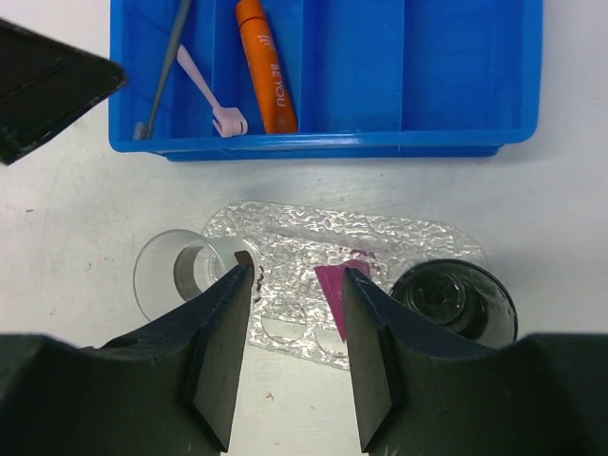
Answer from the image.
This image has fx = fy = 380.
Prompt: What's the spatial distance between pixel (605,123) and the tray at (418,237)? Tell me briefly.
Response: About 18.1 centimeters apart.

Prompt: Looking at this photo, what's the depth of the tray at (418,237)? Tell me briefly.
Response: Maybe 35.1 centimeters.

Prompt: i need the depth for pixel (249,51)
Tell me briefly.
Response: 35.5 centimeters.

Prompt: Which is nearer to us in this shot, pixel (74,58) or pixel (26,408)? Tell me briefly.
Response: Pixel (26,408) is closest.

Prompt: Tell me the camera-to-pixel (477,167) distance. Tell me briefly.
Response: 33.8 centimeters, roughly.

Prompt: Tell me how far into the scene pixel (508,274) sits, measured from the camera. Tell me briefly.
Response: That's 33.2 centimeters.

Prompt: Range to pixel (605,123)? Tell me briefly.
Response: Somewhere near 31.3 centimeters.

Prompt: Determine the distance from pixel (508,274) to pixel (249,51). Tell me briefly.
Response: That's roughly 31.6 centimeters.

